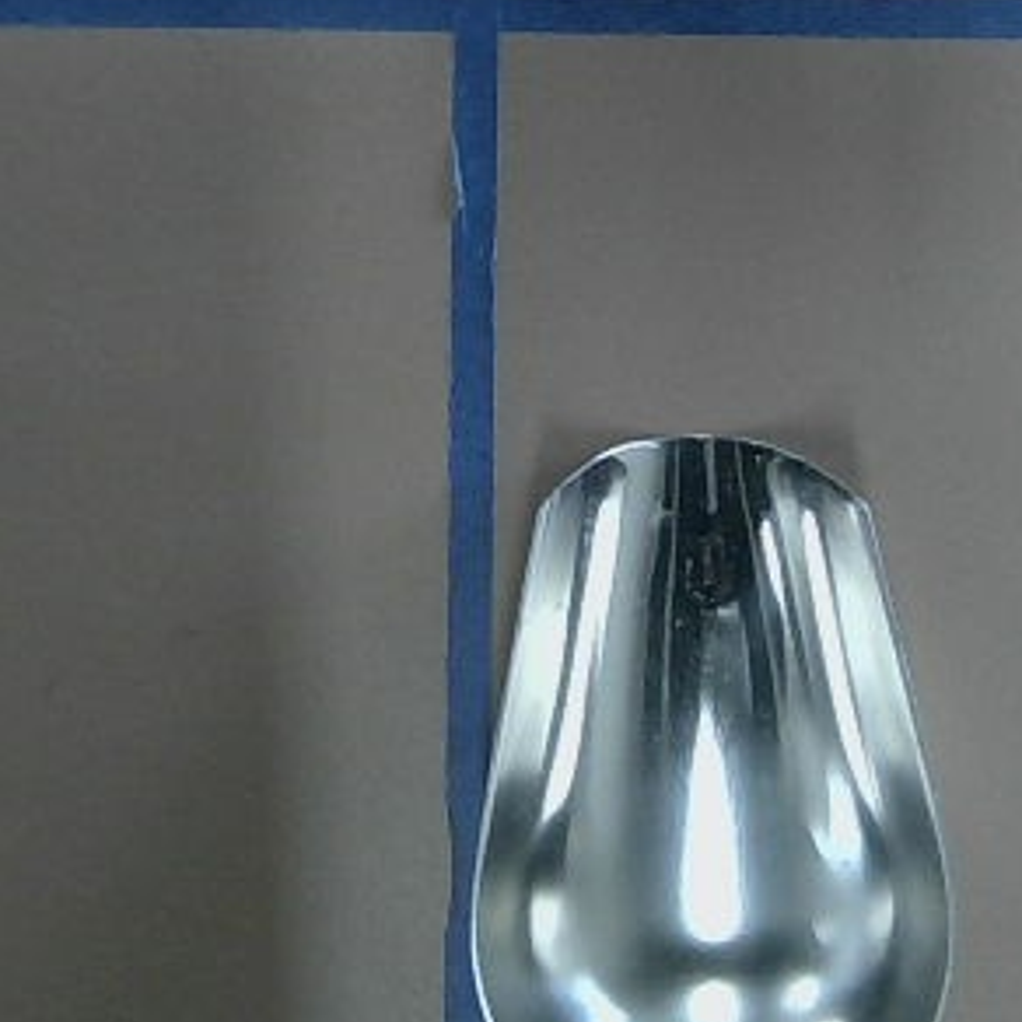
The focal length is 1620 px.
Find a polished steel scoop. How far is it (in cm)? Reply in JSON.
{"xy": [715, 897], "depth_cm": 33.4}
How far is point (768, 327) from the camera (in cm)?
35.8
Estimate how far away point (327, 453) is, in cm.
35.6
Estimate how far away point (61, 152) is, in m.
0.35
